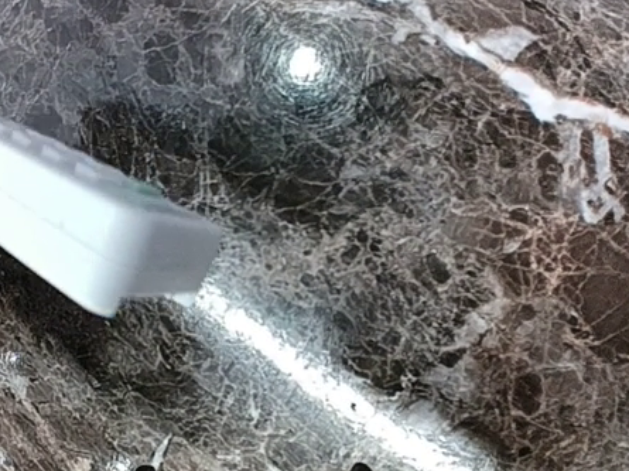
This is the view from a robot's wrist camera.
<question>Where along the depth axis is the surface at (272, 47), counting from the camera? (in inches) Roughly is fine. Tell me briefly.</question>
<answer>Depth: 5in.</answer>
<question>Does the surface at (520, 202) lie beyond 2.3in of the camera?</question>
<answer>yes</answer>
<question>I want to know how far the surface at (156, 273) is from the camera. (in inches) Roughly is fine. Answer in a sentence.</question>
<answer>The depth is 3in.</answer>
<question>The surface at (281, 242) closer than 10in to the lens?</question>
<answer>yes</answer>
